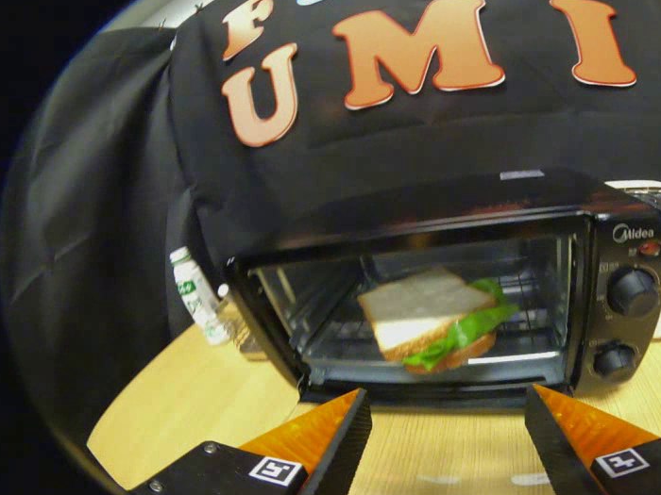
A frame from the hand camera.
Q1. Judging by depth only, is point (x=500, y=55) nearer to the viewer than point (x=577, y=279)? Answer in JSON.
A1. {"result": false}

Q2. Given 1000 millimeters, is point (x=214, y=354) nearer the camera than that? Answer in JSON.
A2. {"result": true}

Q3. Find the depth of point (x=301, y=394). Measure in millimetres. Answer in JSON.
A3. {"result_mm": 268}

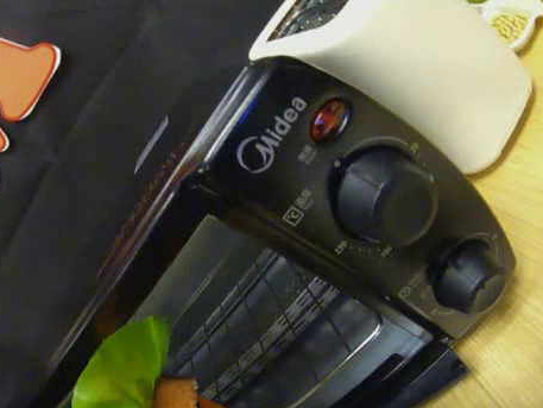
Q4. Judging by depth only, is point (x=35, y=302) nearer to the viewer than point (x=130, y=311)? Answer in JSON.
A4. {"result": false}

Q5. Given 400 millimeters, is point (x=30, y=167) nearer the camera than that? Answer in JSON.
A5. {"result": false}

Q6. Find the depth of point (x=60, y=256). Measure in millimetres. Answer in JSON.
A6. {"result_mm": 584}

